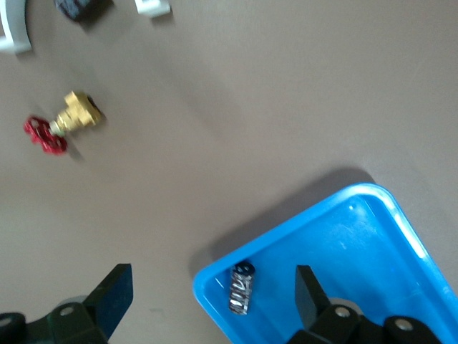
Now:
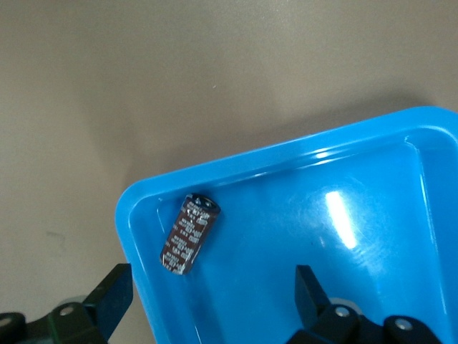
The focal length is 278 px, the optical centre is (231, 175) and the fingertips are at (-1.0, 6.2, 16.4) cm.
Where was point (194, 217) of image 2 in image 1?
[241, 281]
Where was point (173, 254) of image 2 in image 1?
[236, 304]
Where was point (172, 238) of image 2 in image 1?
[232, 295]
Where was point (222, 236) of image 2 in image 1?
[262, 281]
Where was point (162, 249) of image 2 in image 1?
[228, 303]
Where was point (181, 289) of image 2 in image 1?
[249, 322]
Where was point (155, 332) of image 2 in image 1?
out of view
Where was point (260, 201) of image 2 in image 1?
[277, 256]
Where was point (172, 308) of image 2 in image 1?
[246, 335]
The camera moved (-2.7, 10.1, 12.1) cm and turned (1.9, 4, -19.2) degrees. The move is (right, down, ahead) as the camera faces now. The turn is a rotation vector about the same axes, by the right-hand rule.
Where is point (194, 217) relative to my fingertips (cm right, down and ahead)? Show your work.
Match in image 1: (241, 281)
Lens distortion: small
With the camera's turn undone = (241, 281) rotated by (-1.9, -4, 19.2) degrees = (184, 286)
Shift in y = 286 - 217 = 69 px
Pixels from centre = 286 - 175 = 111 px
Depth = (focal length * move down - pixels from centre * move ahead) / shift = (278 * 10.1 - 111 * 12.1) / 69 = (2807.8 - 1343.1) / 69 = 1464.7 / 69 = 21.2 cm
Right of the camera = (x - centre x) * depth / focal length = (194 - 231) * 21.2 / 278 = -2.8 cm
Down from the camera = (y - centre y) * depth / focal length = (217 - 175) * 21.2 / 278 = 3.2 cm
From the fingertips = (right, down, depth) - fingertips = (-2.8, 3.2, 21.2) - (-1.0, 6.2, 16.4) = (-1.8, -3.0, 4.8) cm
Is that point where the fingertips would close? no
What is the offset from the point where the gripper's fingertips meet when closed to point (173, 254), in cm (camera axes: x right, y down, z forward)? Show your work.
Match in image 1: (236, 304)
Lens distortion: small
With the camera's turn undone = (236, 304) rotated by (-1.9, -4, 19.2) degrees = (172, 307)
Shift in y = 307 - 254 = 53 px
Pixels from centre = 307 - 175 = 132 px
Depth = (focal length * move down - pixels from centre * move ahead) / shift = (278 * 10.1 - 132 * 12.1) / 53 = (2807.8 - 1597.2) / 53 = 1210.6 / 53 = 22.8 cm
Right of the camera = (x - centre x) * depth / focal length = (173 - 231) * 22.8 / 278 = -4.8 cm
Down from the camera = (y - centre y) * depth / focal length = (254 - 175) * 22.8 / 278 = 6.5 cm
From the fingertips = (right, down, depth) - fingertips = (-4.8, 6.5, 22.8) - (-1.0, 6.2, 16.4) = (-3.8, 0.3, 6.4) cm
Is that point where the fingertips would close? no
